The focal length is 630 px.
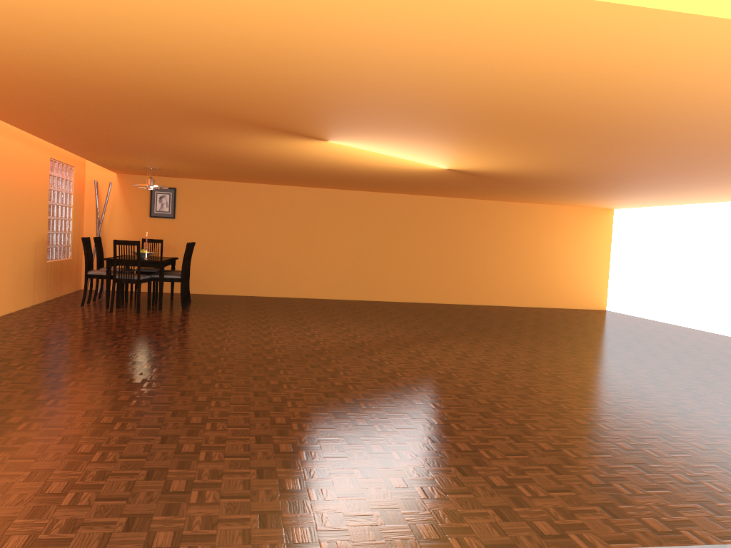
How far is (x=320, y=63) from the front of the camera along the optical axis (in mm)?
2794

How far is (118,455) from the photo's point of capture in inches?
103

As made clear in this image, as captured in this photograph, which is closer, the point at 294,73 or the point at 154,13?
the point at 154,13

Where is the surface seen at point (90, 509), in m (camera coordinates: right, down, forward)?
(-0.92, 0.79, 2.11)

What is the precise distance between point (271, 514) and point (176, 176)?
25.4 feet

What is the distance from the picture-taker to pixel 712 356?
6274mm

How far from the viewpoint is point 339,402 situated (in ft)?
12.1

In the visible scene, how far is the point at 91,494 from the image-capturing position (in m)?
2.23

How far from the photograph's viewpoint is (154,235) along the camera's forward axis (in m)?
9.37

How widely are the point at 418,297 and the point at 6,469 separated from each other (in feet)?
26.5

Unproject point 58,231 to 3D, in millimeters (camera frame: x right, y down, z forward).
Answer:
(-3882, -537, 7997)

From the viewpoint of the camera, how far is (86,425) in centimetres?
299

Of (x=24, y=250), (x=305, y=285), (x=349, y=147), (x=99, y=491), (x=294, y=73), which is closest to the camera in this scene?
(x=99, y=491)

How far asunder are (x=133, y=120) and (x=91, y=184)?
513 cm

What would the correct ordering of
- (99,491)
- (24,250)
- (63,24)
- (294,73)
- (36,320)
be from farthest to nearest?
(24,250) → (36,320) → (294,73) → (63,24) → (99,491)

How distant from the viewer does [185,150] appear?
6081 mm

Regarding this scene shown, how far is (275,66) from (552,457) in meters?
2.20

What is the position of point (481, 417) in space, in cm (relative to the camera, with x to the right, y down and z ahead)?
(65, 80, 354)

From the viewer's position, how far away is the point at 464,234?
10.2 metres

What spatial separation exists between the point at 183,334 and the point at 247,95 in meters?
2.91

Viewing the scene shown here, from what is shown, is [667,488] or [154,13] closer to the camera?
[154,13]

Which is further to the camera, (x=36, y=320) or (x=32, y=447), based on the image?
(x=36, y=320)

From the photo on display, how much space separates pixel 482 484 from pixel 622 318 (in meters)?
7.75
